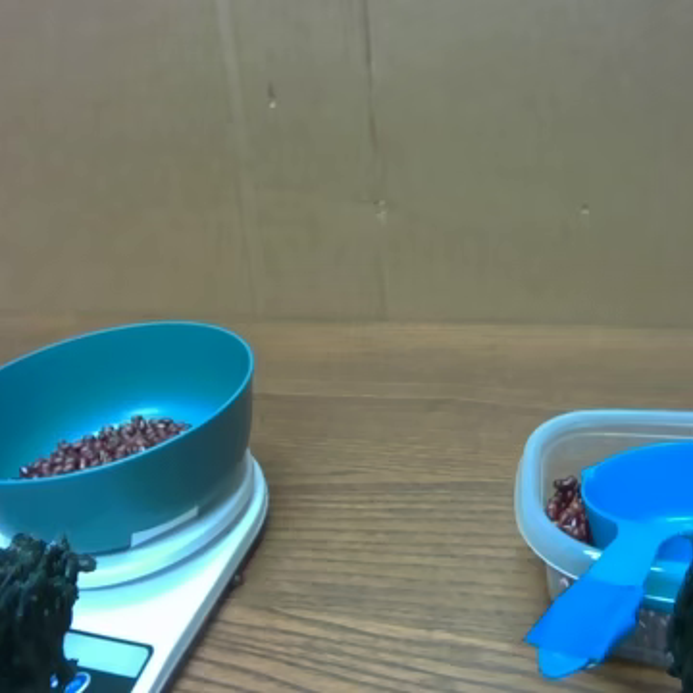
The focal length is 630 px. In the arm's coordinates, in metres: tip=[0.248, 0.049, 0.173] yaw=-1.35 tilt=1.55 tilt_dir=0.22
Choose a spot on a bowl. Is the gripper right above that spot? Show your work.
Bowl: pixel (151, 368)
Where the gripper would land: below the image
Error right in the image ≈ -0.167 m
Error up in the image ≈ 0.297 m
Image right, in the arm's axes = (cos(yaw), sin(yaw)) = (cos(-1.35), sin(-1.35)) = (0.219, -0.976)
Image up, in the arm's axes = (-sin(yaw), cos(yaw)) = (0.976, 0.219)
Move = error right × image right + error up × image up = -0.167 × (0.219, -0.976) + 0.297 × (0.976, 0.219) = (0.253, 0.228) m
Target = tip + move = (0.248, 0.049) + (0.253, 0.228) = (0.501, 0.277) m
Distance to move = √(0.253² + 0.228²) = 0.341 m
Lined up (within 0.02 m)? 0.341 ≥ 0.02, so no
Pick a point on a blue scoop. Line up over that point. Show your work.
Blue scoop: pixel (672, 491)
Where the gripper would land: below the image
Error right in the image ≈ 0.134 m
Error up in the image ≈ 0.180 m
Image right, in the arm's axes = (cos(yaw), sin(yaw)) = (cos(-1.35), sin(-1.35)) = (0.219, -0.976)
Image up, in the arm's axes = (-sin(yaw), cos(yaw)) = (0.976, 0.219)
Move = error right × image right + error up × image up = 0.134 × (0.219, -0.976) + 0.180 × (0.976, 0.219) = (0.205, -0.091) m
Target = tip + move = (0.248, 0.049) + (0.205, -0.091) = (0.453, -0.042) m
Distance to move = √(0.205² + (-0.091)²) = 0.224 m
Lined up to begin with (within 0.02 m)? 0.224 ≥ 0.02, so no
